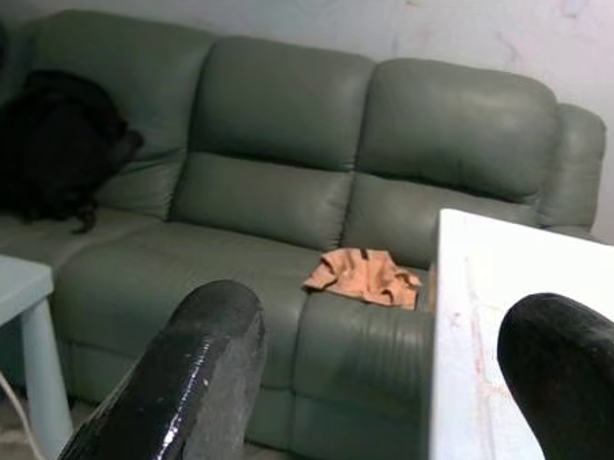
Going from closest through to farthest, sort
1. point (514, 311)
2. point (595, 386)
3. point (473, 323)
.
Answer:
point (595, 386) → point (514, 311) → point (473, 323)

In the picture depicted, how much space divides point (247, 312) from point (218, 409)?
21mm

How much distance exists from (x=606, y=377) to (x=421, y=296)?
3.925ft

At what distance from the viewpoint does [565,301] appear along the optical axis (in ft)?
0.298

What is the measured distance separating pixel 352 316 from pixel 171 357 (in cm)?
101.1

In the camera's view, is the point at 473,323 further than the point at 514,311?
Yes

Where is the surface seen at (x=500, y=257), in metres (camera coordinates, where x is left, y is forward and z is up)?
(-0.238, 0.668, -0.033)

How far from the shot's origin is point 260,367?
0.099 metres

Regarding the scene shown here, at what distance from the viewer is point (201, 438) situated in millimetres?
65

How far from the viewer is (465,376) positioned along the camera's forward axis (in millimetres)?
382

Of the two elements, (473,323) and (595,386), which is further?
(473,323)

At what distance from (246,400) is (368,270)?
45.33 inches

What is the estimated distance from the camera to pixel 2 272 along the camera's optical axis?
101.3cm

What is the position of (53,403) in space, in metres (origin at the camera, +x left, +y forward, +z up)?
(0.497, 1.103, -0.342)

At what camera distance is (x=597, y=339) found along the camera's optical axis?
0.243ft

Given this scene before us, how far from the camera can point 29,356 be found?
105.9 centimetres

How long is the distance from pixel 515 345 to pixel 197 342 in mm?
57

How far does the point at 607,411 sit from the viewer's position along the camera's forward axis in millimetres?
66

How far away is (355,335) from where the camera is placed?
104.5 cm

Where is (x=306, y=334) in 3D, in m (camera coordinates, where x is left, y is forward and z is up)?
(0.002, 1.064, -0.201)

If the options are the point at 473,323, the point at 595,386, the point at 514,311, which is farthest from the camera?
the point at 473,323
